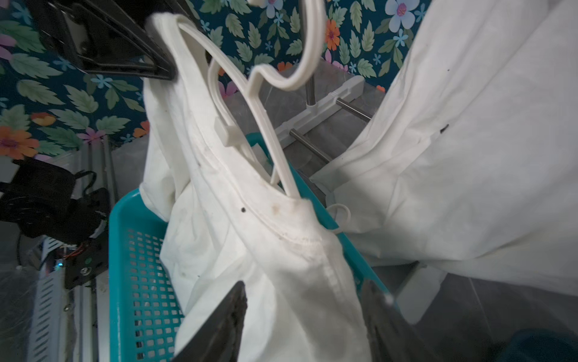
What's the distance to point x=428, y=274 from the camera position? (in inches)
10.5 inches.
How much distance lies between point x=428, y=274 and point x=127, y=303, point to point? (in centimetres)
About 37.3 centimetres apart.
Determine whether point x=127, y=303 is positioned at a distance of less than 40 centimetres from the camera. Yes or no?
yes
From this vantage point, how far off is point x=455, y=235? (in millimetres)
Approximately 199 millimetres.
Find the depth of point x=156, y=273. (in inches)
I'd say 11.7 inches.
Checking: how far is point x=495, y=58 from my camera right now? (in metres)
Roughly 0.210 metres.
